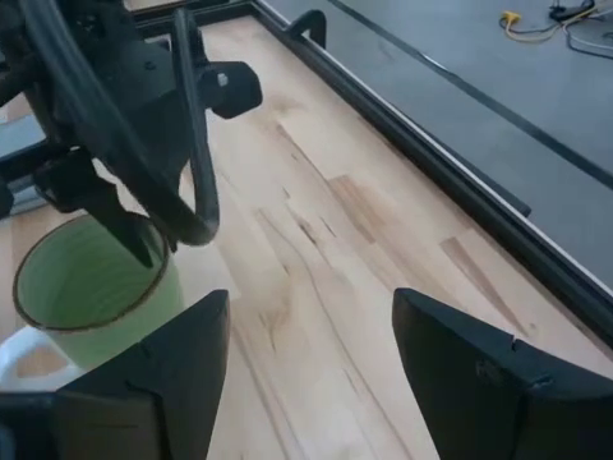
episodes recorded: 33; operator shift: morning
Q1. I'd like to know the distance between the point at (97, 180) and the light green mug at pixel (98, 288). (in cm) Number only.
A1. 9.1

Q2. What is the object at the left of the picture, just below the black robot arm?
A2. a green mug

Q3. For the point at (286, 44) and the light green mug at pixel (98, 288), which is farther from the camera?
A3. point at (286, 44)

Q4. Estimate the camera's range to the point at (64, 279). (in cm) Number only.
A4. 24.6

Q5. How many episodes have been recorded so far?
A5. 33 episodes

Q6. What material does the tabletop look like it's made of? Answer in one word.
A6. Wood

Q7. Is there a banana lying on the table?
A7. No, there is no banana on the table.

Q8. depth of the point at (441, 138)
(in cm) Number only.
A8. 195.9

